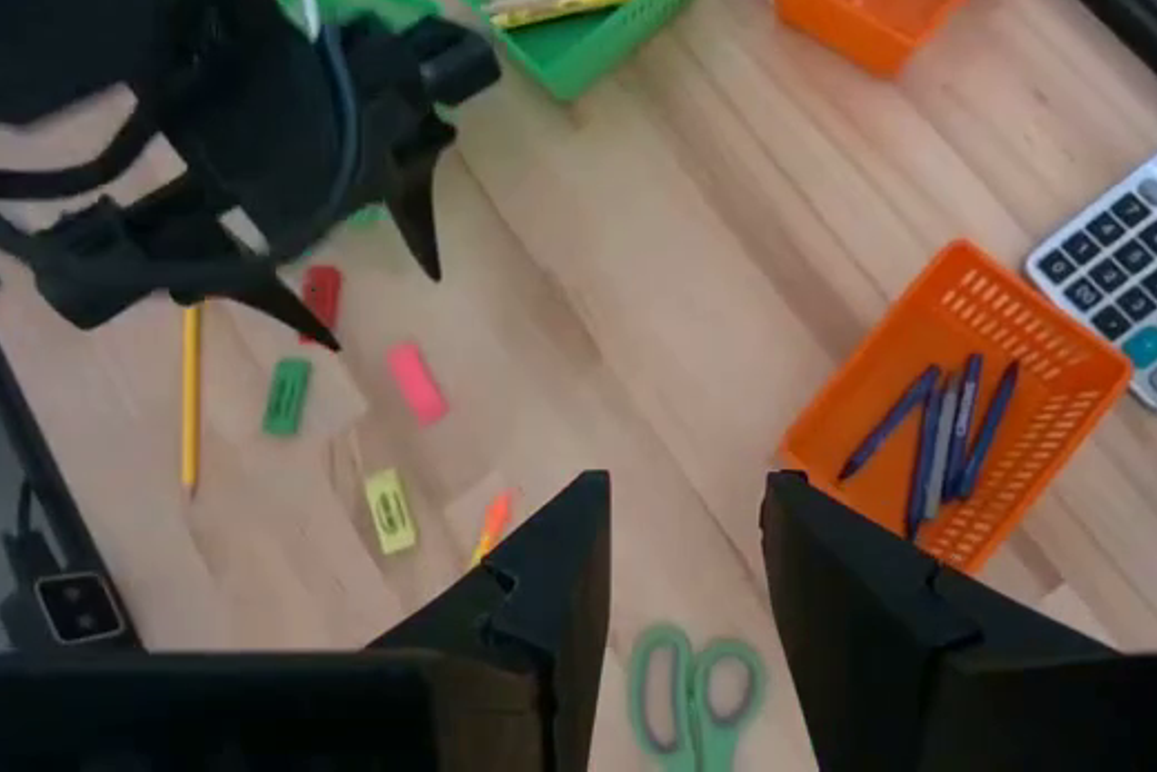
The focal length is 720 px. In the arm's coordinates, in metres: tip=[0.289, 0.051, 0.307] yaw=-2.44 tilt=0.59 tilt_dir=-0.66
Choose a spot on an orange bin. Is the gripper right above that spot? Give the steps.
Orange bin: at (966, 426)
Going straight down, the gripper lands at: (720, 527)
Gap right in the picture ≈ 0.141 m
Gap up in the picture ≈ 0.056 m
Picture right, in the arm's axes = (cos(yaw), sin(yaw)) = (cos(-2.44), sin(-2.44)) = (-0.764, -0.645)
Picture up, in the arm's axes = (-sin(yaw), cos(yaw)) = (0.645, -0.764)
Move = gap right · picture right + gap up · picture up = 0.141 · (-0.764, -0.645) + 0.056 · (0.645, -0.764) = (-0.072, -0.134) m
Target = tip + move = (0.289, 0.051) + (-0.072, -0.134) = (0.217, -0.083) m
Distance to move = √((-0.072)² + (-0.134)²) = 0.152 m
Lined up (within 0.02 m)? 0.152 ≥ 0.02, so no
